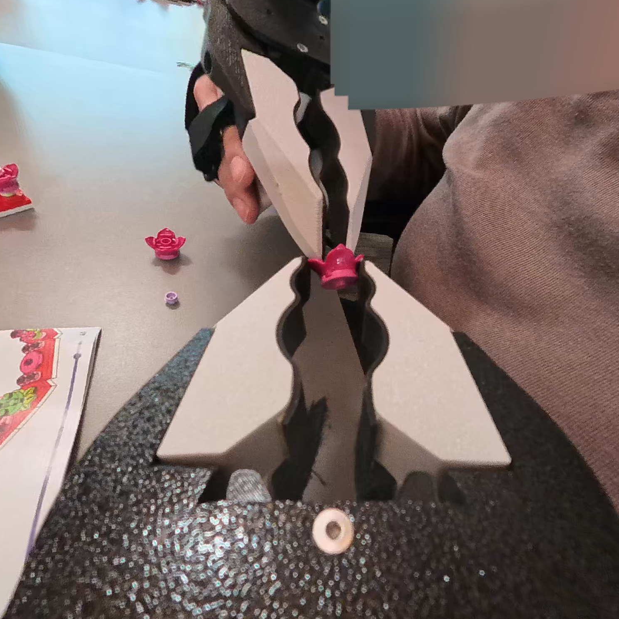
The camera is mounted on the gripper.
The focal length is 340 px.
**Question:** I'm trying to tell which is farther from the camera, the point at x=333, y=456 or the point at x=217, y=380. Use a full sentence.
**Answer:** As for the point at x=333, y=456 and the point at x=217, y=380, the farther away is the point at x=333, y=456.

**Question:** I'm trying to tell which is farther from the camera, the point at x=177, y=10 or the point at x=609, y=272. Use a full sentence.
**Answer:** As for the point at x=177, y=10 and the point at x=609, y=272, the farther away is the point at x=177, y=10.

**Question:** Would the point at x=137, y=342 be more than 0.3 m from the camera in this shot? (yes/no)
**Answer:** no

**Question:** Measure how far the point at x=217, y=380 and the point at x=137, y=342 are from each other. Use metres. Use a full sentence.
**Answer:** The point at x=217, y=380 and the point at x=137, y=342 are 0.129 m apart.

